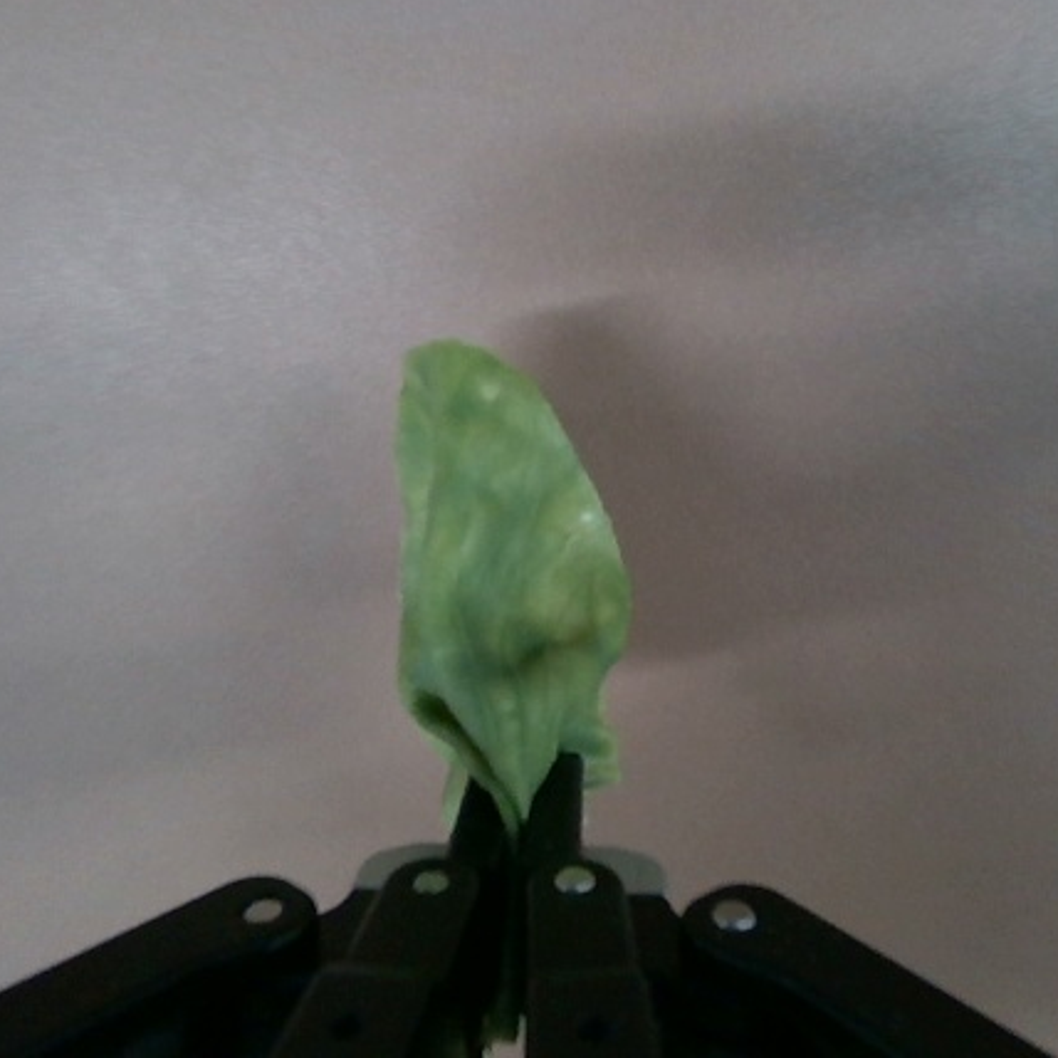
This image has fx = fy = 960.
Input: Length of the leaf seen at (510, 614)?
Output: roughly 78 mm
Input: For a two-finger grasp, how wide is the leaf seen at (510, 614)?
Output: roughly 40 mm
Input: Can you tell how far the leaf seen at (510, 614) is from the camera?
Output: roughly 158 mm
